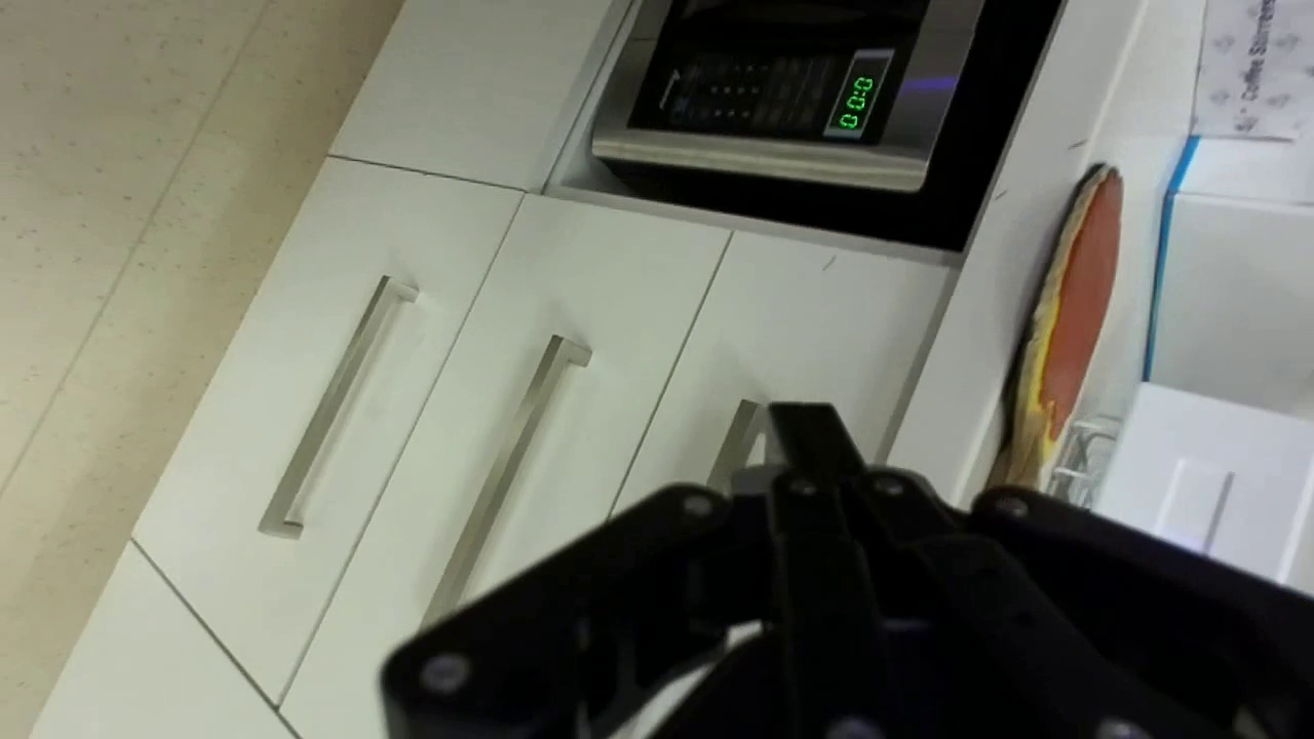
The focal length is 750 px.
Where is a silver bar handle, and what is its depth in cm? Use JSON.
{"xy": [280, 521], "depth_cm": 65.4}
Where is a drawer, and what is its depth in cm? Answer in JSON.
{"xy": [299, 429], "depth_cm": 71.6}
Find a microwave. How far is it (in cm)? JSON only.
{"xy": [801, 111], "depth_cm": 53.2}
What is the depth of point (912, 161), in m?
0.468
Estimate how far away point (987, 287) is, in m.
0.379
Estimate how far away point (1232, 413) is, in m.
0.468
